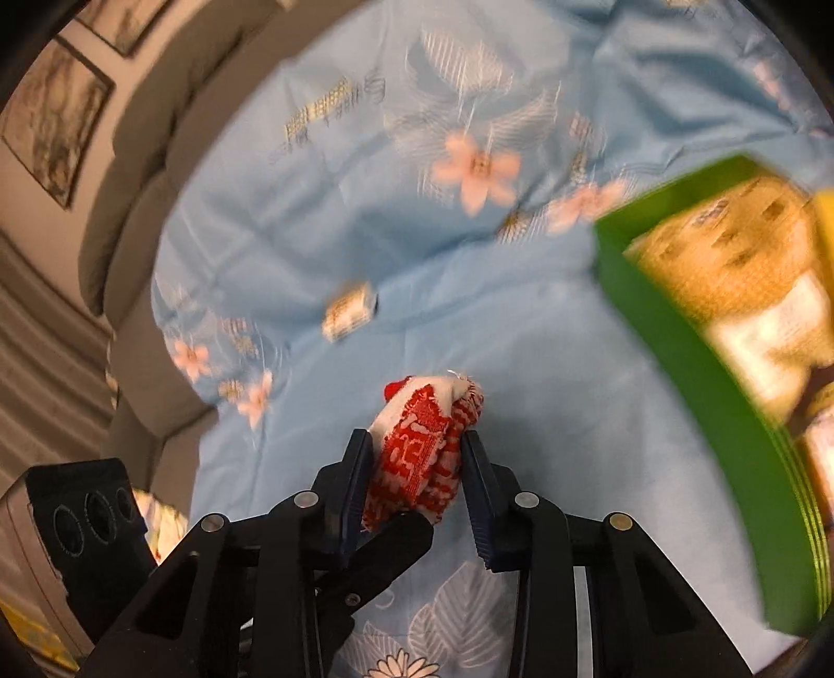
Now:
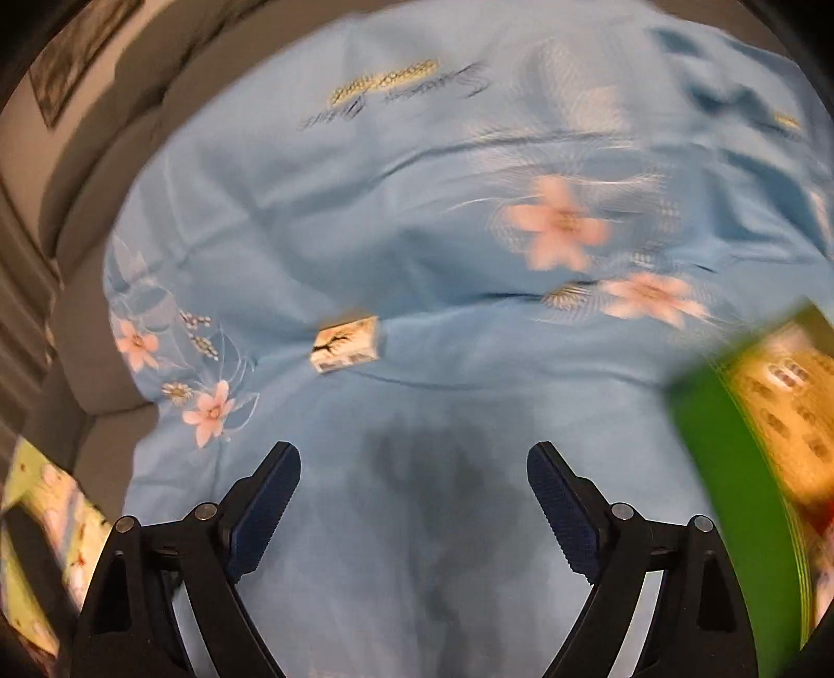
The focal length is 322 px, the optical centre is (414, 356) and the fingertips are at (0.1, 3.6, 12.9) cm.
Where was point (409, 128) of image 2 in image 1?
[344, 136]
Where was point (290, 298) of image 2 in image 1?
[301, 289]
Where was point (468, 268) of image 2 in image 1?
[420, 227]
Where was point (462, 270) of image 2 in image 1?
[417, 230]
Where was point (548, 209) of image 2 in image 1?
[461, 162]
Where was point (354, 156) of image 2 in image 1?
[313, 169]
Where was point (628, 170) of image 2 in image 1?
[517, 105]
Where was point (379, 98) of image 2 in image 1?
[318, 122]
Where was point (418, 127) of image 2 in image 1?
[349, 134]
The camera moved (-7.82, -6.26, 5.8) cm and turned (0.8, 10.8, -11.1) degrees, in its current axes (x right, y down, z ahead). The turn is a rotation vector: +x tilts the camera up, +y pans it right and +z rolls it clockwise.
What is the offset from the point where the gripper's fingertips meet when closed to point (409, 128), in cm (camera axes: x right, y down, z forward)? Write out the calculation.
Match in image 1: (344, 136)
Lens distortion: too large to triangulate
Depth ≈ 21.6 cm
Right of the camera ≈ -0.4 cm
Down from the camera ≈ -18.7 cm
Offset = (right, down, depth) - fingertips = (-0.4, -18.7, 21.6) - (0.1, 3.6, 12.9) = (-0.5, -22.3, 8.7) cm
If I closed now, would that point be between the fingertips? no
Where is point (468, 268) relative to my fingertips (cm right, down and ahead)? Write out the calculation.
Match in image 1: (420, 227)
Lens distortion: small
With the camera's turn undone = (420, 227) rotated by (-0.8, -10.8, 11.1) degrees = (384, 229)
Disparity in x = 384 - 468 = -84 px
Pixels from centre = 384 - 414 = -30 px
Depth = (focal length · move right - pixels from centre · move ahead) / disparity = (322 · (-7.82) - (-30) · 5.8) / (-84) = (-2518.04 - (-174)) / (-84) = -2344.04 / (-84) = 27.9 cm
Right of the camera ≈ 4.8 cm
Down from the camera ≈ -7.9 cm
Offset = (right, down, depth) - fingertips = (4.8, -7.9, 27.9) - (0.1, 3.6, 12.9) = (4.7, -11.5, 15.0) cm
If I closed now, would that point be between the fingertips? no
